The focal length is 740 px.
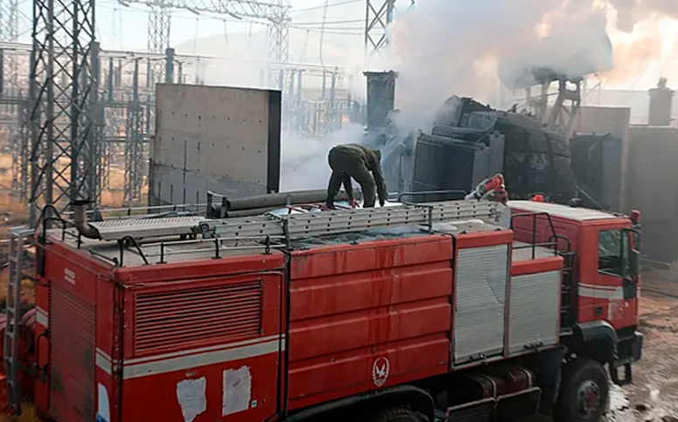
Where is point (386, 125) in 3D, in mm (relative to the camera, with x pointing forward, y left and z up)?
(23574, -1522, 2733)

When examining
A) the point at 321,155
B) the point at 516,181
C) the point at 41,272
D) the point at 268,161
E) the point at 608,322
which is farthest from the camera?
the point at 321,155

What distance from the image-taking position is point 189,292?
212 inches

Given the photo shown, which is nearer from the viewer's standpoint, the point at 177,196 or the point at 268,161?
the point at 268,161

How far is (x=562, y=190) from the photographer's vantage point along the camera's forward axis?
62.8 ft

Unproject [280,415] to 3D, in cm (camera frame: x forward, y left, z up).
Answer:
(586, 46, -162)

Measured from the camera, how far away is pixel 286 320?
5.91 m

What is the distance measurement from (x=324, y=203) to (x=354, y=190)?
98cm

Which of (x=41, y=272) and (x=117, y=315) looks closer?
(x=117, y=315)

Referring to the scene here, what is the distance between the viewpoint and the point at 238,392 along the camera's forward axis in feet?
18.4

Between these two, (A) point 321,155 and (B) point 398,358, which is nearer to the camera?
(B) point 398,358

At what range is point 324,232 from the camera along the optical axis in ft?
21.5

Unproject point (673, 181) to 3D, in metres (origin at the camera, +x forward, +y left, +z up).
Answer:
(22.86, -10.38, 0.90)

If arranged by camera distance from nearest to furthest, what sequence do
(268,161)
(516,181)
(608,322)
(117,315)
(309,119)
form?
(117,315), (608,322), (268,161), (516,181), (309,119)

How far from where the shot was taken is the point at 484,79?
80.1ft

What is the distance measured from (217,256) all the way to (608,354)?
5.58 meters

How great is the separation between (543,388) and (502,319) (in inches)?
58.3

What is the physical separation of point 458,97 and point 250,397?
56.4 ft

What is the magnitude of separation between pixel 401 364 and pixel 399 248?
1.06m

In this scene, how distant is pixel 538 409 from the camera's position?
321 inches

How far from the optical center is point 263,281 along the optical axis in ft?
19.0

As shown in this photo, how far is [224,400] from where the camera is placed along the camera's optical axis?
18.1ft

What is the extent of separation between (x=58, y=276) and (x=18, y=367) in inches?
51.5
